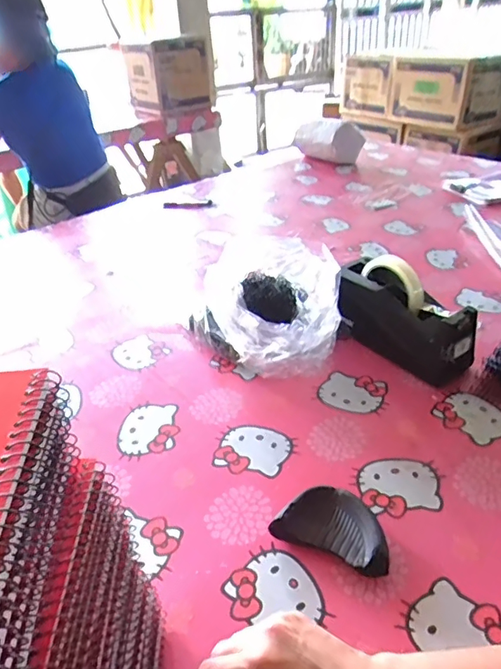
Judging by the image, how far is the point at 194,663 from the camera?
38.2 cm

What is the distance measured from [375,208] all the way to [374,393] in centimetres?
68.4

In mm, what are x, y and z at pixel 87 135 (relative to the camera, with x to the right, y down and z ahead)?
(-538, -655, 1621)

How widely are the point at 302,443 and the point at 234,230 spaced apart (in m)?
0.667

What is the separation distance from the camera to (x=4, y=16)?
139.6 centimetres

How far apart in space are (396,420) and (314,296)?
0.642 ft

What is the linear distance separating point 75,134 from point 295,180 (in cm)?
76.6

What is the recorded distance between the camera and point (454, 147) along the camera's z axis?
2554 millimetres

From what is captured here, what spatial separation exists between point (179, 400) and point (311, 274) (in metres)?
0.249

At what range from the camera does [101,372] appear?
69.1 cm

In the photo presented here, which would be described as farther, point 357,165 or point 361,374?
point 357,165

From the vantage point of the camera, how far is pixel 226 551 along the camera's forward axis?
462 mm

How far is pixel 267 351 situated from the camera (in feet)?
2.016

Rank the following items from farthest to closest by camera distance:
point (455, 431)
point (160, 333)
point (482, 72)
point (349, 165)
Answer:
point (482, 72), point (349, 165), point (160, 333), point (455, 431)

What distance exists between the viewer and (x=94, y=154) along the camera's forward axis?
1.661 meters

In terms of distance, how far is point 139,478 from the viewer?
0.533 meters

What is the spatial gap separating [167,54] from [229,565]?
2.151 meters

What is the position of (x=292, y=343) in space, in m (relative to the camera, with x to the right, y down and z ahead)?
(0.051, 0.010, 0.601)

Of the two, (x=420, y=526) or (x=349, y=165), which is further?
(x=349, y=165)

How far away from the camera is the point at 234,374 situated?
2.211 ft

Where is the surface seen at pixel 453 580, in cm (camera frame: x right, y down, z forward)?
(17.6, 21.3, 42.7)

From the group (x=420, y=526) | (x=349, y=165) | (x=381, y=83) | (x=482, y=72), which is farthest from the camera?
(x=381, y=83)

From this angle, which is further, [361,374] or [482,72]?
[482,72]
